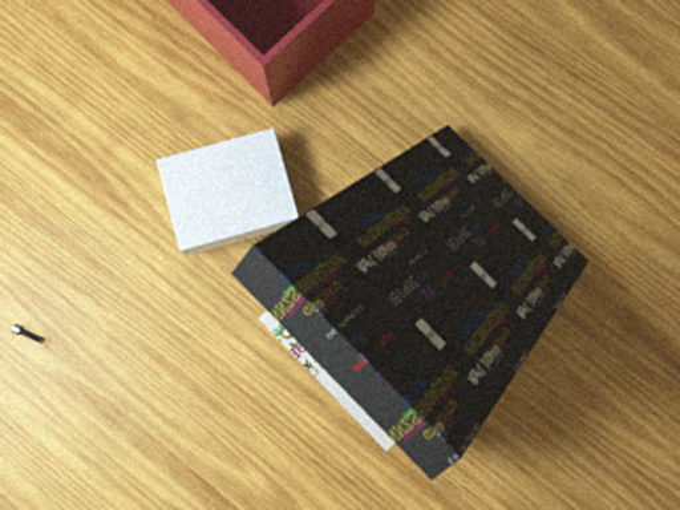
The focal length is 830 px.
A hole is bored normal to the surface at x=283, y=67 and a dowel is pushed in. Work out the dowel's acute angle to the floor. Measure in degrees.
0

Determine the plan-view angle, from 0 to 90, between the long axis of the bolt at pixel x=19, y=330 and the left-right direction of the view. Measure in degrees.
24

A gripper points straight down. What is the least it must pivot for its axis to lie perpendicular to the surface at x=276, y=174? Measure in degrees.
0

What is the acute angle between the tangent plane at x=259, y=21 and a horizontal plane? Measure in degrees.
0

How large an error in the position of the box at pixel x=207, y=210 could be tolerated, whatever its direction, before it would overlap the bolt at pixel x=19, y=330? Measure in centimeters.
11.7

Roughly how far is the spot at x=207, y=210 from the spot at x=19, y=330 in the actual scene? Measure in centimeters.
16.2

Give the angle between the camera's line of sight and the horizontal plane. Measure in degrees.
82

